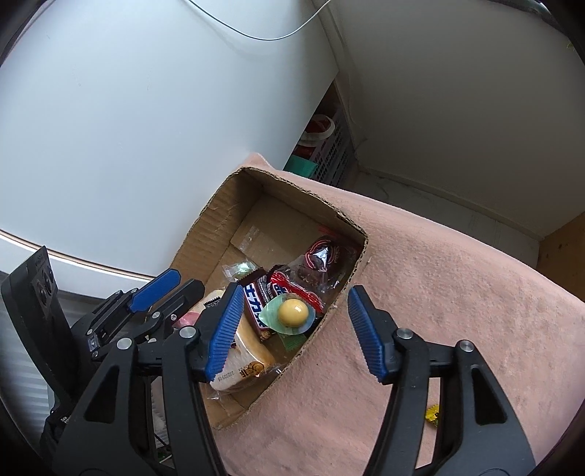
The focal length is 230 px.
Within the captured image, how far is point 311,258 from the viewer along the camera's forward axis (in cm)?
19.5

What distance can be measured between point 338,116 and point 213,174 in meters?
0.481

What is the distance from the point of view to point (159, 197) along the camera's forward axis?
0.833 feet

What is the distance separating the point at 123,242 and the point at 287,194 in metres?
0.213

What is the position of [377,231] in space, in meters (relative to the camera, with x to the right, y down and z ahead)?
(0.086, 0.000, 0.221)

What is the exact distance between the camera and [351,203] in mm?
244

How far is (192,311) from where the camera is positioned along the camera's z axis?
0.751 ft

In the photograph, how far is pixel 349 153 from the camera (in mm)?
814

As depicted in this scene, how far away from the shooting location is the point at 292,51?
33.5 centimetres

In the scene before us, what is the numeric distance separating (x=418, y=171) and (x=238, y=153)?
0.709 metres

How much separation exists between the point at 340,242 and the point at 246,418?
0.247m

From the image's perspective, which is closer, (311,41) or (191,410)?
(191,410)

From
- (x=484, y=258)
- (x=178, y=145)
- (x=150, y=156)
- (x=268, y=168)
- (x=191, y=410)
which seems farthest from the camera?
(x=268, y=168)

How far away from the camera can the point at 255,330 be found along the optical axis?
8.66 inches

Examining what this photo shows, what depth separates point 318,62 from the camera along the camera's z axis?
413 millimetres

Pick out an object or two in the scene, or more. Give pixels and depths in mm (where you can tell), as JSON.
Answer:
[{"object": "yellow-ball jelly cup", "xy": [292, 311], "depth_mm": 188}, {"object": "pink cloth", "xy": [456, 293], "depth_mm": 172}, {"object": "open cardboard box", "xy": [205, 219], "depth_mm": 246}, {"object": "crate", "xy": [329, 154], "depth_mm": 677}, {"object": "small clear-wrapped green candy", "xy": [240, 270]}]

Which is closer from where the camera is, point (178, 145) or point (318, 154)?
point (178, 145)

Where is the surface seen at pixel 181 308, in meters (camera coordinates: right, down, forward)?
(-0.083, 0.057, 0.147)
